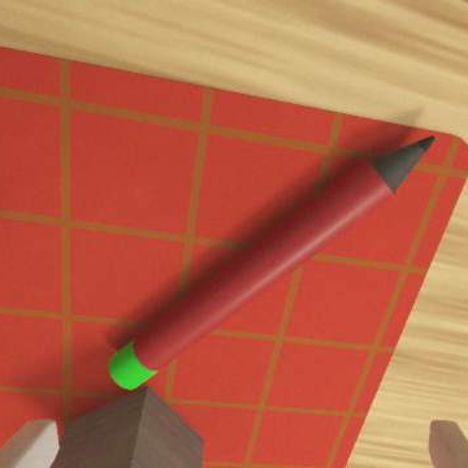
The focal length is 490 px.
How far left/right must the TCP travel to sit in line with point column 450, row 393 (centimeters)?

8.2 to the right

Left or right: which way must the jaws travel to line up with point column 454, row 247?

right

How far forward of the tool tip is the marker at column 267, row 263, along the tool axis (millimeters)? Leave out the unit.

68

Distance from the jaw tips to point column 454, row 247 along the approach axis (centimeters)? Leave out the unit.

9.1

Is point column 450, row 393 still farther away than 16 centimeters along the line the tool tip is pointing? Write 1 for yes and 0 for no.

0

